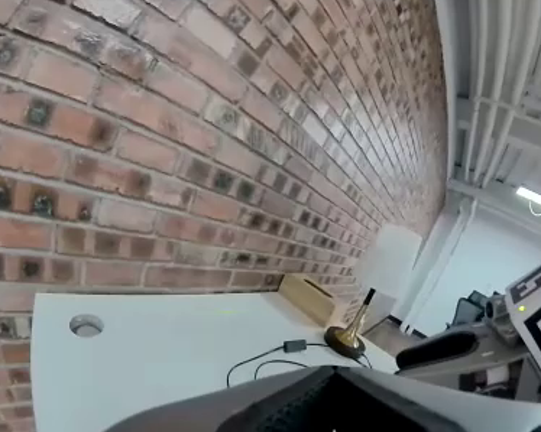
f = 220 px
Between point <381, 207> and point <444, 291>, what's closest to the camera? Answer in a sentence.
Pretty sure it's point <381, 207>.
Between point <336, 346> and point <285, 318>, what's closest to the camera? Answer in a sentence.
Pretty sure it's point <336, 346>.
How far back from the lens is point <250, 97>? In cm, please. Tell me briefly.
Maybe 48.2cm.
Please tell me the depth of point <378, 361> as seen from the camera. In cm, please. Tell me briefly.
Looks like 48.2cm.
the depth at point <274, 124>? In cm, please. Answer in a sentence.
It's about 54.4cm away.
